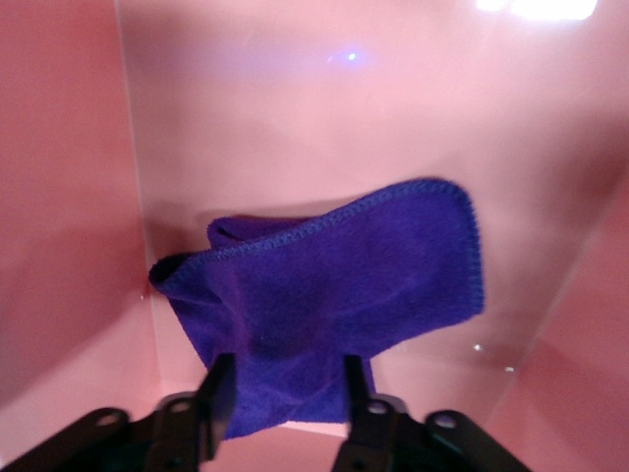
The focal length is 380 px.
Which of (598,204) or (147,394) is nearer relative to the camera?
(598,204)

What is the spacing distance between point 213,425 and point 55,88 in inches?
4.91

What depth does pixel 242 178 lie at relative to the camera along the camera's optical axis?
177 millimetres

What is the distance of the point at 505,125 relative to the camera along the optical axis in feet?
0.506

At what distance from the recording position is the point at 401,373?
0.751ft

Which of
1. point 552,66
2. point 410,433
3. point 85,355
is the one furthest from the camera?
point 85,355

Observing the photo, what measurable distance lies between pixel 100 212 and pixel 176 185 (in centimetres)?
3.6

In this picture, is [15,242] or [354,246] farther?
[354,246]

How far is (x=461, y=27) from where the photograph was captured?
0.456 feet

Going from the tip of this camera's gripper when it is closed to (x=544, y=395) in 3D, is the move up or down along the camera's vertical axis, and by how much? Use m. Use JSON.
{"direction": "down", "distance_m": 0.022}

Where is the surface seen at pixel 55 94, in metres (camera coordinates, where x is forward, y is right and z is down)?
(0.128, -0.089, -0.048)

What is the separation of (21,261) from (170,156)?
7.3 cm

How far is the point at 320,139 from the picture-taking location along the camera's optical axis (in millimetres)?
164

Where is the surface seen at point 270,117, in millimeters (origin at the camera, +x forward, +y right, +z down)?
(162, -20, -51)

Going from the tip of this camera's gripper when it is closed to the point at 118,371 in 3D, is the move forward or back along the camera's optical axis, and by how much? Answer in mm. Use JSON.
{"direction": "forward", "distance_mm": 31}

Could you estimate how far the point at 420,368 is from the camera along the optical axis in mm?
225

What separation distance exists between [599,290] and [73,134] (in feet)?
0.741

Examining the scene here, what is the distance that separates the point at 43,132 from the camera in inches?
4.96

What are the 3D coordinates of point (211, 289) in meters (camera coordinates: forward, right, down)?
(0.186, -0.051, 0.025)

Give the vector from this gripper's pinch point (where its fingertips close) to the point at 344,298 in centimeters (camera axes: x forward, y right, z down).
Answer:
(1.2, 2.3, -3.2)

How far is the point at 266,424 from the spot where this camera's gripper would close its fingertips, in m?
0.053

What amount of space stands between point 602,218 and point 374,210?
0.103m

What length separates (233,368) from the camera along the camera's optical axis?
6.03 inches

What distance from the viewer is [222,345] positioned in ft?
0.680

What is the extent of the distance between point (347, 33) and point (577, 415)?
19.2cm

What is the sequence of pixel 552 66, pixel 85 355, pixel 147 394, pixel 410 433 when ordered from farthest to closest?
pixel 147 394
pixel 85 355
pixel 552 66
pixel 410 433

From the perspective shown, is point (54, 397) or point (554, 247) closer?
point (54, 397)
